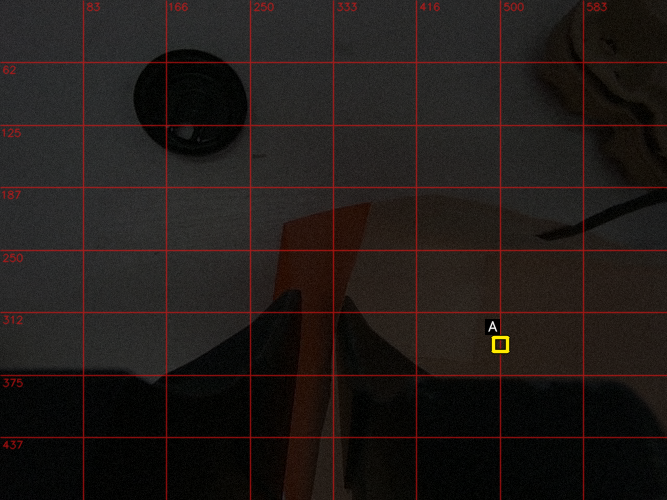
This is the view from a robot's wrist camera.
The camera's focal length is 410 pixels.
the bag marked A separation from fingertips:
11.7 inches
